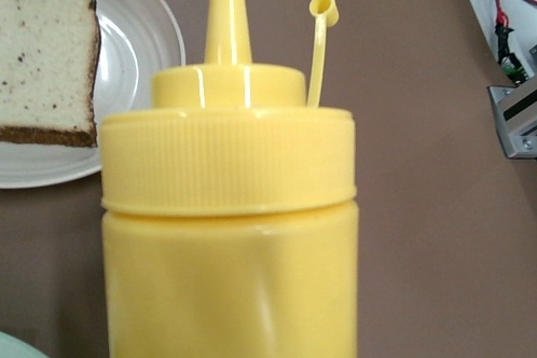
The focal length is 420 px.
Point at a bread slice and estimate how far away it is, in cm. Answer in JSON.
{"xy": [18, 24], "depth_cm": 26.4}
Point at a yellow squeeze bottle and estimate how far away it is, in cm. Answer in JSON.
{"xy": [232, 216], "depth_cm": 8.0}
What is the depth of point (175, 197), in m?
0.080
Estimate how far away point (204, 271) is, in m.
0.080
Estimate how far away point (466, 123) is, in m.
0.406
